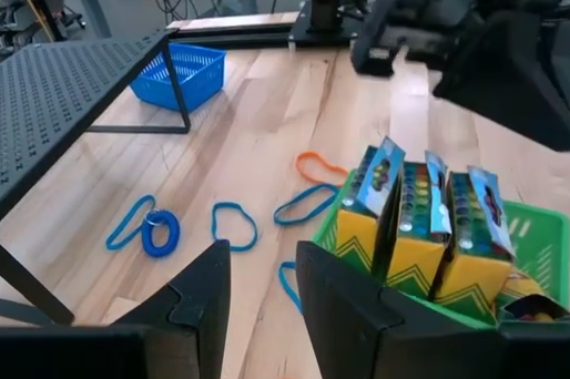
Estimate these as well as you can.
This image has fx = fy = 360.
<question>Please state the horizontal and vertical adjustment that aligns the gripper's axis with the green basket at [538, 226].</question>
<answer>right 21.9 centimetres and down 5.7 centimetres</answer>
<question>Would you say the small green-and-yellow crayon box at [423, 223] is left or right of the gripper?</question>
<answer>right</answer>
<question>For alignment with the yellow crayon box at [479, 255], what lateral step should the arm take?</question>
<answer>right 12.6 centimetres</answer>
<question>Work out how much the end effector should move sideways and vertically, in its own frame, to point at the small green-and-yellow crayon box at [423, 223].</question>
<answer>right 10.4 centimetres and down 3.3 centimetres</answer>
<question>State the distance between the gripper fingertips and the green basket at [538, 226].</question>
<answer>27.0 centimetres</answer>
